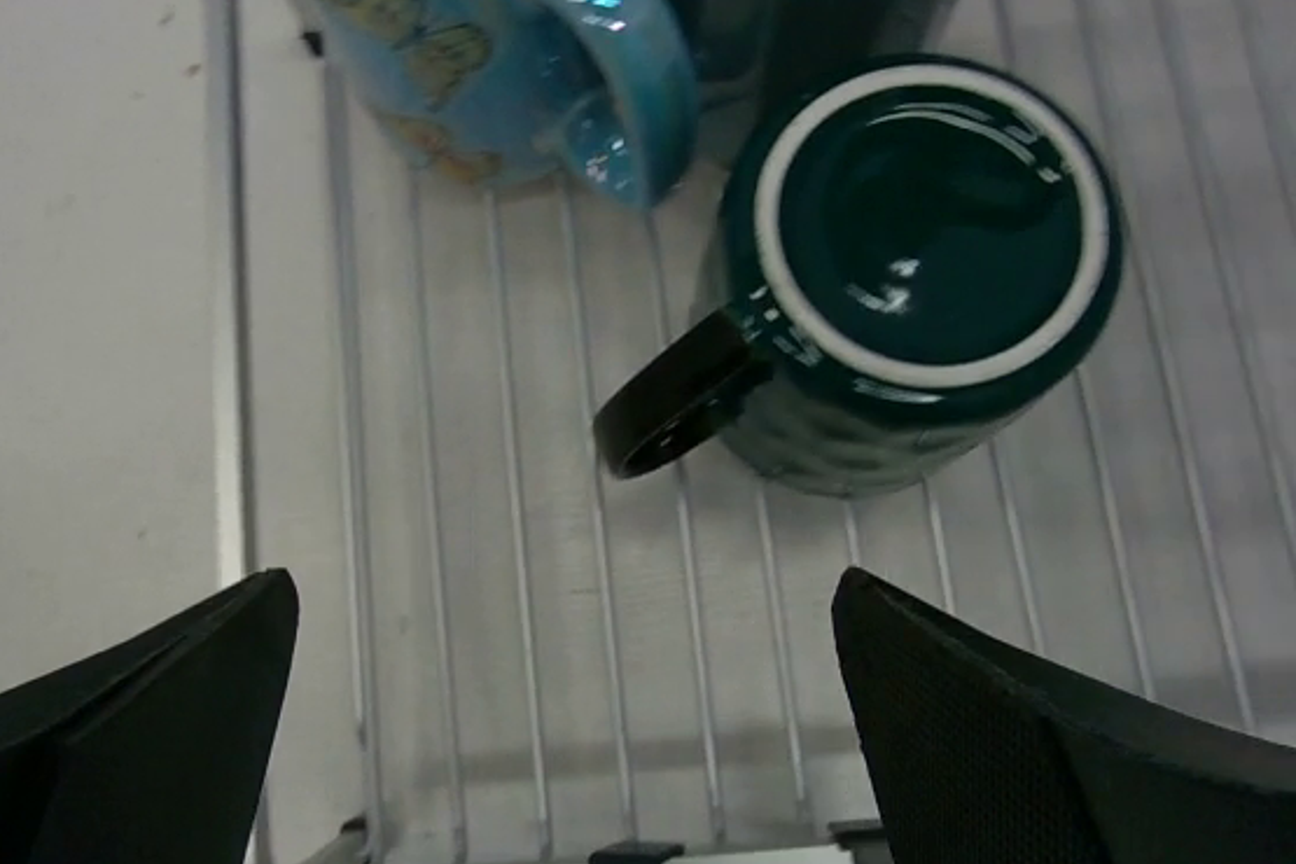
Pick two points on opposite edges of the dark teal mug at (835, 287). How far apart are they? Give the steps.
Physical size ≈ 7.2 cm
Endpoints: (719, 223), (1036, 399)
Size in the image = √((1036 - 719)² + (399 - 223)²) = 363 px
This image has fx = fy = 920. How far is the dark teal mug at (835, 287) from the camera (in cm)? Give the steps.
Depth = focal length × physical size / size in the image = 920 × 7.2 / 363 = 18.2 cm
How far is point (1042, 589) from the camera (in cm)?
29.1
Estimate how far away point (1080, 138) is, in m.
0.18
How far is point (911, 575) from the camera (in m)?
0.30
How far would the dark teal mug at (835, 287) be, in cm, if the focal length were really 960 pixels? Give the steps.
Depth = focal length × physical size / size in the image = 960 × 7.2 / 363 = 19.0 cm
